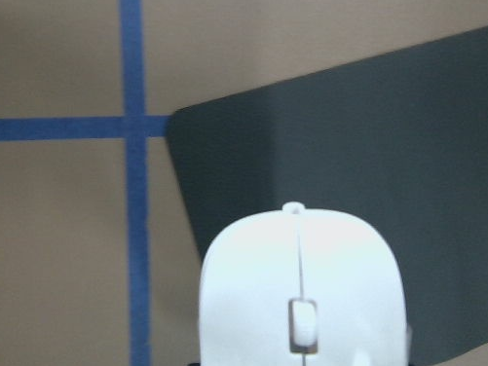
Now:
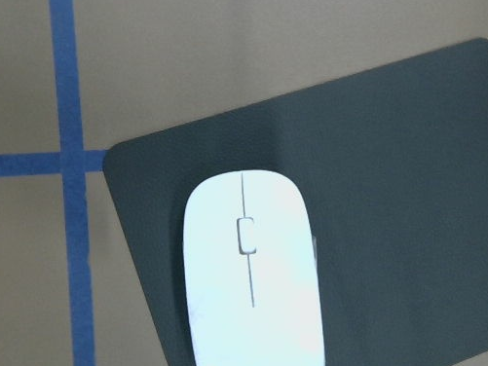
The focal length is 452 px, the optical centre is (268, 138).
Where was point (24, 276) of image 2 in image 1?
[86, 237]
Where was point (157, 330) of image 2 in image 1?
hidden
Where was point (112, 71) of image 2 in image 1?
[176, 38]
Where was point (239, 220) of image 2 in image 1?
moved
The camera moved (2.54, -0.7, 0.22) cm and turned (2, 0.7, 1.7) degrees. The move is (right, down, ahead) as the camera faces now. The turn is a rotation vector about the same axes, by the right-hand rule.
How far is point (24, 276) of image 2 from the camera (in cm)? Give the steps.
Match in image 1: (86, 237)
Lens distortion: small
Corrected for the turn = (86, 237) rotated by (-2, -0.7, -1.7) degrees = (81, 260)
Parallax in x = 81 - 24 = 57 px
Pixels from centre = 81 - 268 = -187 px
Depth = (focal length * move right - pixels from centre * move ahead) / parallax = (452 * 2.54 - (-187) * 0.22) / 57 = (1148.08 - (-41.14)) / 57 = 1189.22 / 57 = 20.9 cm
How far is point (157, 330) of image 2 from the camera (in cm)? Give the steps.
Match in image 1: hidden, so can't triangulate
Depth ≈ 21.9 cm
